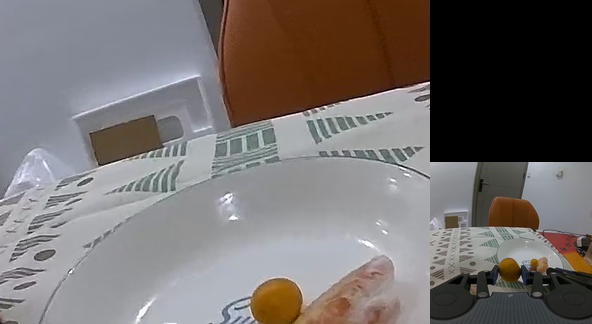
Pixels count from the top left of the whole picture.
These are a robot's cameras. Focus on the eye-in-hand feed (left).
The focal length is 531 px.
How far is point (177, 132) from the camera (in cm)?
175.9
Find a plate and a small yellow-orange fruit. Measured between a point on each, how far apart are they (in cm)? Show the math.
Plate: pixel (285, 205), depth: about 30.3 cm
Small yellow-orange fruit: pixel (275, 302), depth: about 23.3 cm
Gap across the image: about 4.5 cm
Depth gap = 30.3 - 23.3 = 7.0 cm
Total distance = sqrt(gap across the image^2 + depth gap^2) = sqrt(4.5^2 + 7.0^2) = 8.3 cm
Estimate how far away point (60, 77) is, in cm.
172.1
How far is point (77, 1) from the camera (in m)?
1.594
